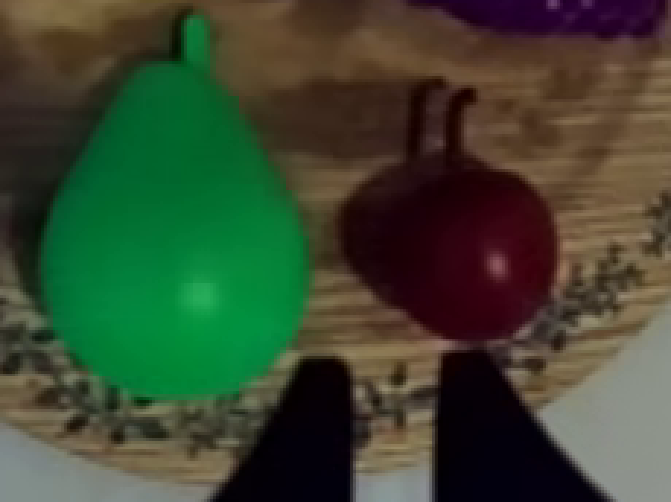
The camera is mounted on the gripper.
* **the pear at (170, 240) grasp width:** 67 millimetres
